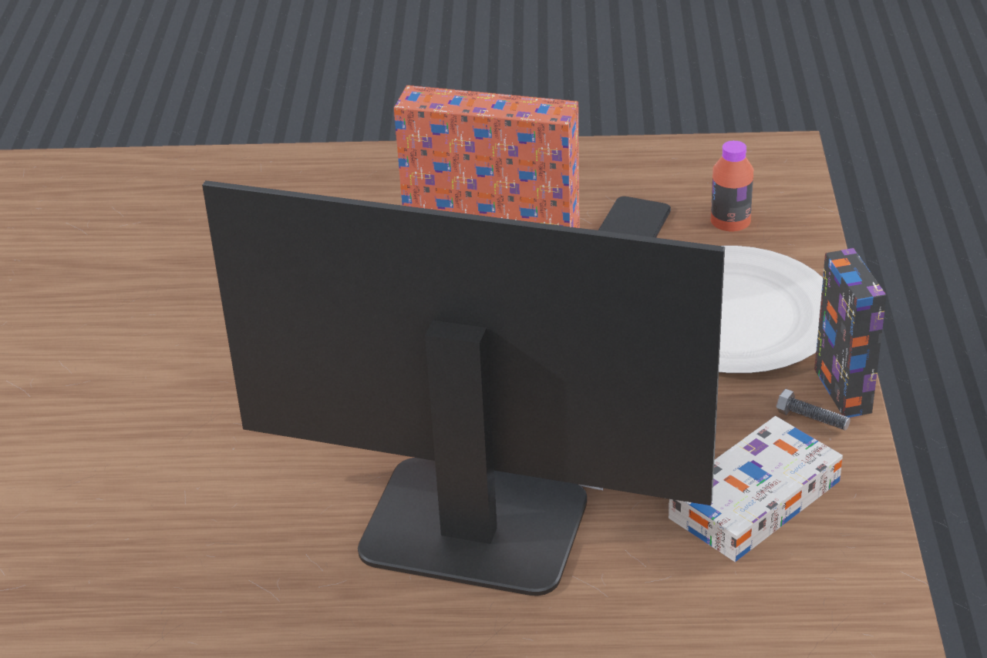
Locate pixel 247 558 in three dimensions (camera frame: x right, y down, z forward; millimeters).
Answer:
(-261, 244, 1871)

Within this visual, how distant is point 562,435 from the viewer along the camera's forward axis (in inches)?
69.87

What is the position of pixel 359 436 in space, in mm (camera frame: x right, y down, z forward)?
(-141, 113, 1855)

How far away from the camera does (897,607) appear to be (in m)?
1.780

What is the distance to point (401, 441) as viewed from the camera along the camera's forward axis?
6.047ft

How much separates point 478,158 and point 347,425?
378 millimetres

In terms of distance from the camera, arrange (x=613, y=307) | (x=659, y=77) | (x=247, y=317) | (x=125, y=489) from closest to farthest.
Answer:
1. (x=613, y=307)
2. (x=247, y=317)
3. (x=125, y=489)
4. (x=659, y=77)

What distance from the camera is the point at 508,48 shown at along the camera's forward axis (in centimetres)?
415.8

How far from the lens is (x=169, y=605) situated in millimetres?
1822

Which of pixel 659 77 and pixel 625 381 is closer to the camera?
pixel 625 381

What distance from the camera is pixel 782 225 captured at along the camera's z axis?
2.323 m

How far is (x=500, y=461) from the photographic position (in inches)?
71.66

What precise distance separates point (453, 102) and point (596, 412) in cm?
46.8

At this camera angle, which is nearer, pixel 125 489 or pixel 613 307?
pixel 613 307

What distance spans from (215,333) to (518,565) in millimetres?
565

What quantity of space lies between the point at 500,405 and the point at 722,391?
0.387m

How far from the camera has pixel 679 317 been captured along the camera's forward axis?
1.644 metres

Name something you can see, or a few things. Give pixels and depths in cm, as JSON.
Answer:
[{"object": "bolt", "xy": [810, 411], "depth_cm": 199.9}, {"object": "bottle", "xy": [732, 189], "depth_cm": 227.6}]
